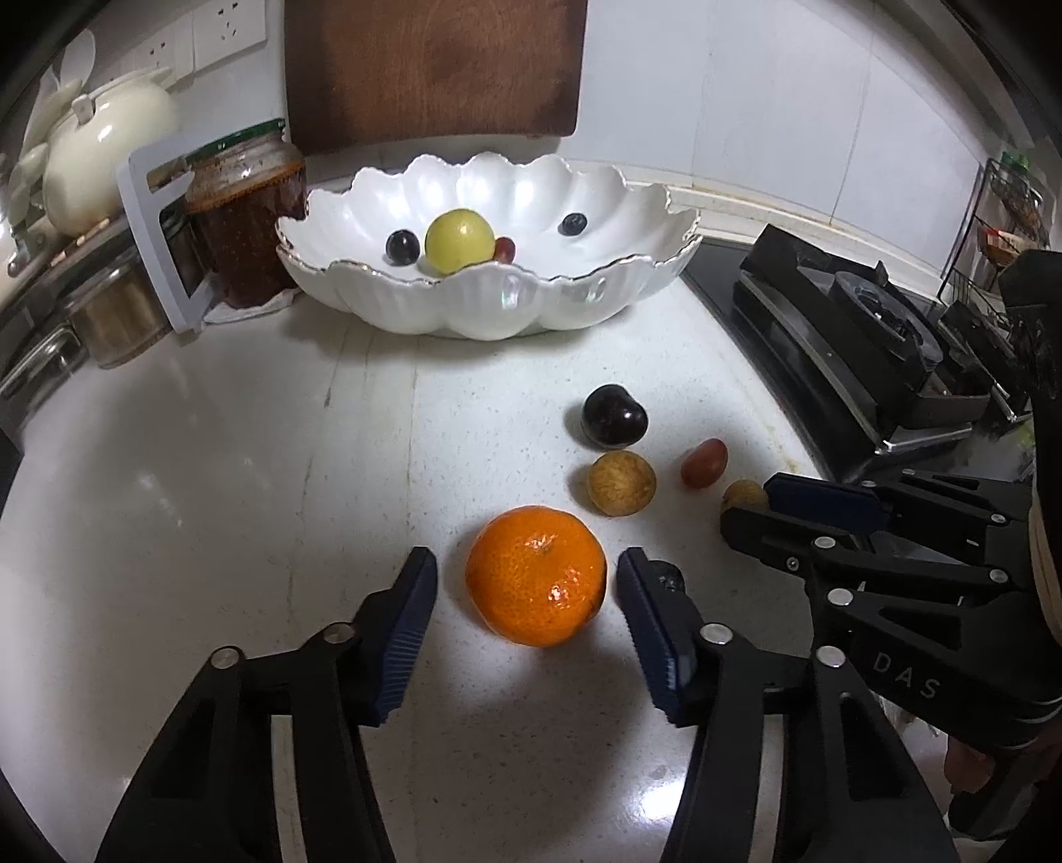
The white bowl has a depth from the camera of 16.2 cm.
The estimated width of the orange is 4.2 cm.
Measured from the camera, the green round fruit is 23.7 cm away.
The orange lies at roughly 11.2 cm from the camera.
